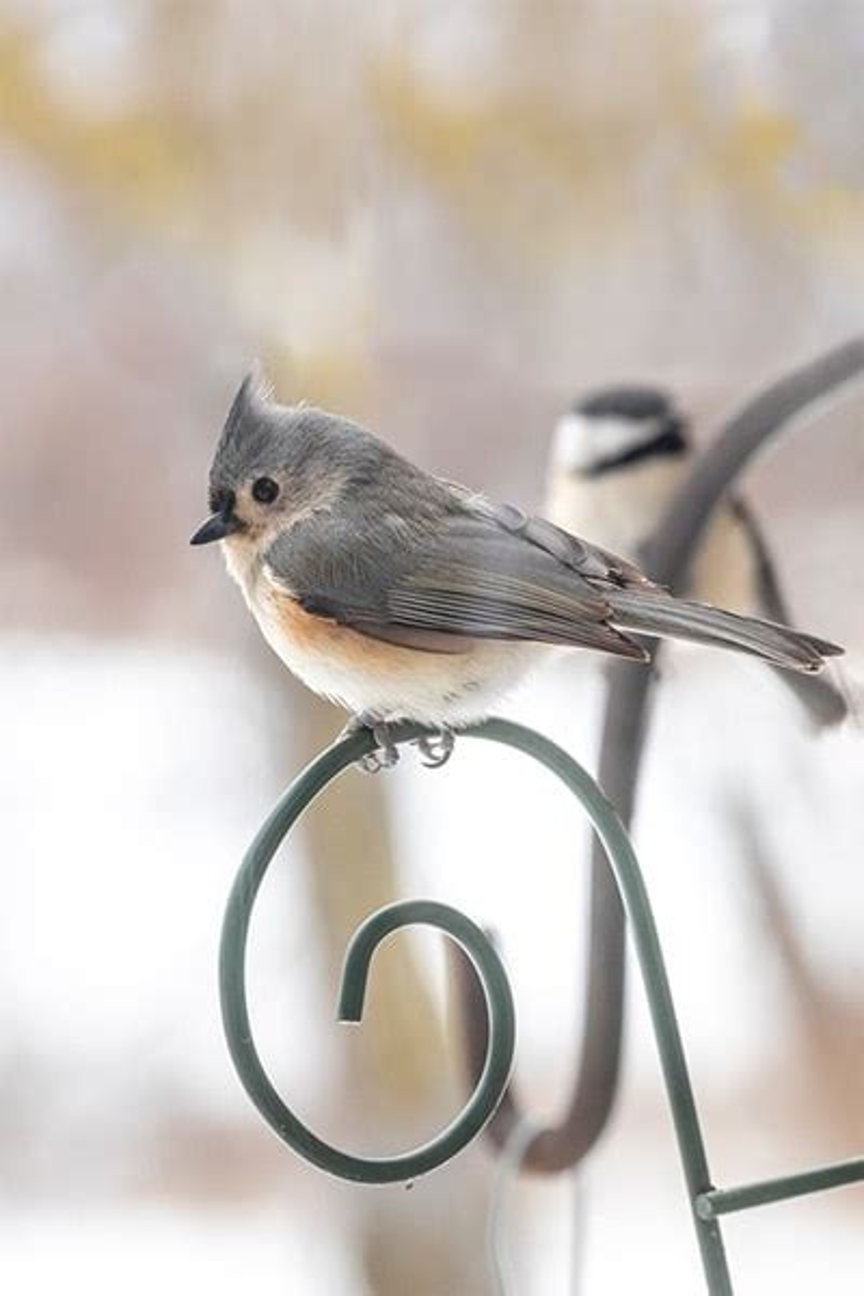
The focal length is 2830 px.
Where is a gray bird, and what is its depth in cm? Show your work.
Location: (426, 577)
Opposite edges: (212, 506), (815, 668)
Apparent size = sqrt((815 - 212)^2 + (668 - 506)^2) = 624 px
True size: about 14.3 cm
Distance = focal length * true size / apparent size = 2830 * 14.3 / 624 = 64.9 cm
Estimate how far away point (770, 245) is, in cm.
93.1
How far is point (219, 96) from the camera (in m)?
0.911
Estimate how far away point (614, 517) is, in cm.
91.1
